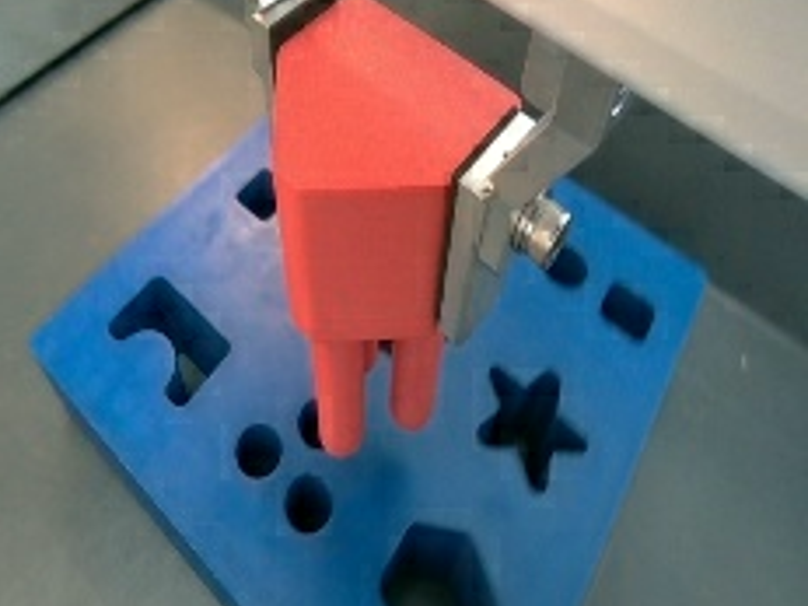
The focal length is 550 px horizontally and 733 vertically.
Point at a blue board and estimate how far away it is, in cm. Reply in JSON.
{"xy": [424, 593], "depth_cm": 24.3}
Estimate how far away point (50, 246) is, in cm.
32.6
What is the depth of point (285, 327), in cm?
24.5
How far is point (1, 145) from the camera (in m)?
0.363
